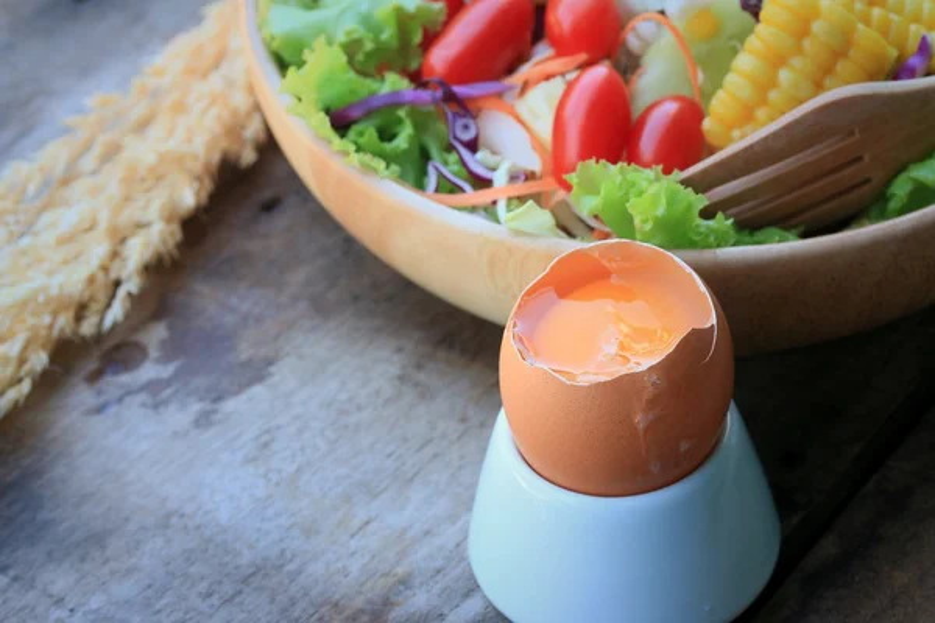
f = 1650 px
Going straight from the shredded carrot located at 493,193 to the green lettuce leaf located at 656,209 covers 58 millimeters.
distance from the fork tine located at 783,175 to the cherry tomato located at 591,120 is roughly 57 millimeters
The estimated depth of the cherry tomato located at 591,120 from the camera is 411 millimeters.
